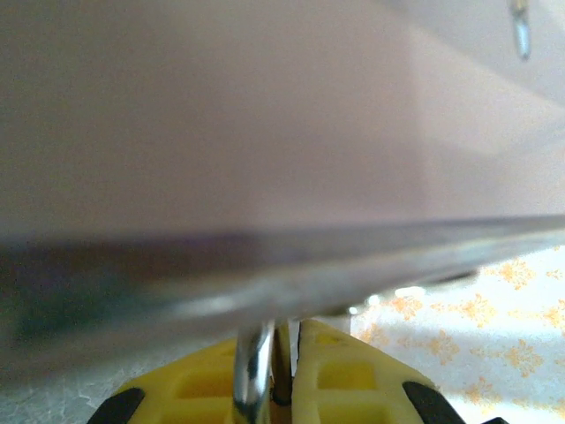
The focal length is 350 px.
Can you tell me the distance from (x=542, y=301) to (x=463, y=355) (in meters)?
0.163

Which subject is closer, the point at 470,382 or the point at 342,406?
the point at 342,406

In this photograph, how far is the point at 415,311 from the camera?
663 mm

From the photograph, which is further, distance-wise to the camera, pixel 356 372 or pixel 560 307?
pixel 560 307

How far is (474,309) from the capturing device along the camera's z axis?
0.627 m

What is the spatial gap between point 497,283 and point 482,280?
2.4 cm

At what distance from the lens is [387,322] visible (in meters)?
0.677

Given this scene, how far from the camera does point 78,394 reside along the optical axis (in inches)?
5.62

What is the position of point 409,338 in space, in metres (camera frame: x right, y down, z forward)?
(0.248, 0.239, 0.655)

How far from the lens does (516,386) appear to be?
22.66 inches

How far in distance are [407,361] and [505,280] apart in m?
0.231

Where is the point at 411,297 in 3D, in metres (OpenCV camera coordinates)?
(0.260, 0.164, 0.673)

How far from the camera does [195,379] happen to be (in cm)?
6.8

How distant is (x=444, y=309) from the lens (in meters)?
0.645

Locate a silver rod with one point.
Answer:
(252, 375)

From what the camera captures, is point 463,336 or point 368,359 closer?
point 368,359

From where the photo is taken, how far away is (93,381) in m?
0.149

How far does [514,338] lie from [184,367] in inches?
27.59
